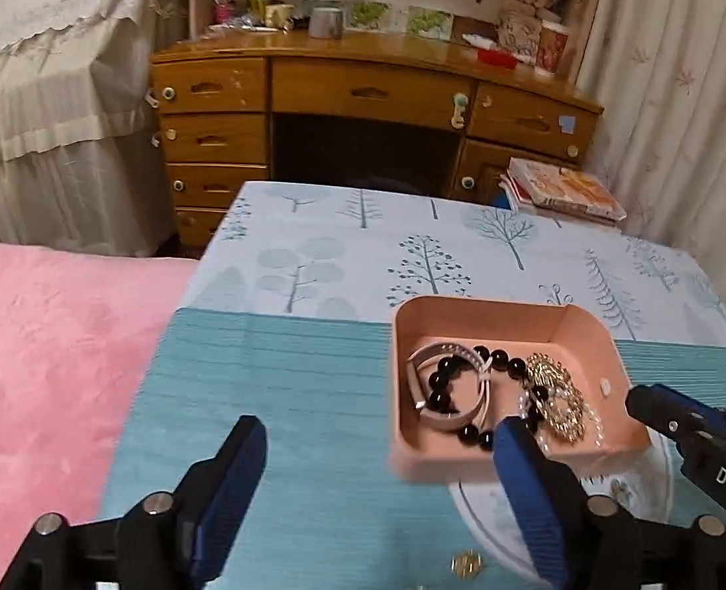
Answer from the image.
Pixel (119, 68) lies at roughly 843 millimetres from the camera.
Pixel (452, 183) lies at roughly 1061 millimetres from the camera.
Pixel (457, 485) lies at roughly 237 millimetres from the camera.
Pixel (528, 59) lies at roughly 1058 millimetres from the camera.
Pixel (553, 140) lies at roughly 920 millimetres from the camera.
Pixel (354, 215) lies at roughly 440 millimetres from the camera.
